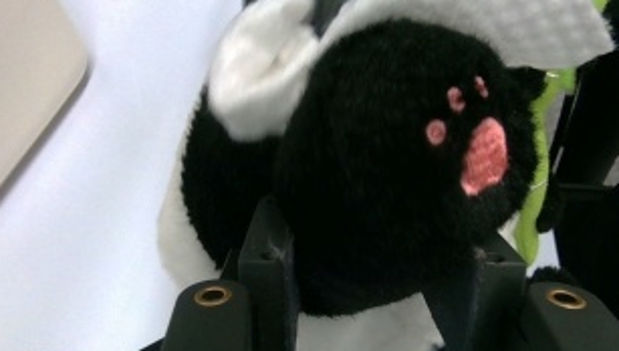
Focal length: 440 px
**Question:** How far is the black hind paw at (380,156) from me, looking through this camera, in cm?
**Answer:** 7 centimeters.

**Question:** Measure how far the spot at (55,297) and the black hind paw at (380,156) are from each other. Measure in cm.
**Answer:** 22 centimeters.

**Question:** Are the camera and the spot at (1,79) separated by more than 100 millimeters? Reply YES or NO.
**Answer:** YES.

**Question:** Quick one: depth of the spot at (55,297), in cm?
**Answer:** 22 centimeters.

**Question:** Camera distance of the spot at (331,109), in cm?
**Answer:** 7 centimeters.

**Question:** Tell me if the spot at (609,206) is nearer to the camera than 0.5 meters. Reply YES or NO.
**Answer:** YES.

